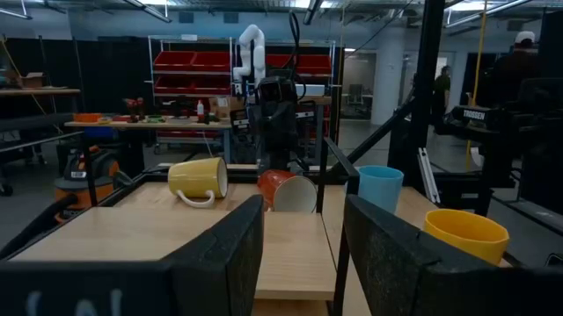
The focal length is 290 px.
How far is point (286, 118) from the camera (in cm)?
59.7
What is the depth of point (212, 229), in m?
0.08
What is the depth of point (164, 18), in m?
4.40
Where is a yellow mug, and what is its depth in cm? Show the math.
Position in the image: (198, 180)
Edges: (168, 187), (227, 180)
Span in the image = √((227 - 168)² + (187 - 180)²) = 59 px
Actual span ≈ 13.5 cm
Distance = focal length · actual span / span in the image = 290 · 13.5 / 59 = 66.4 cm
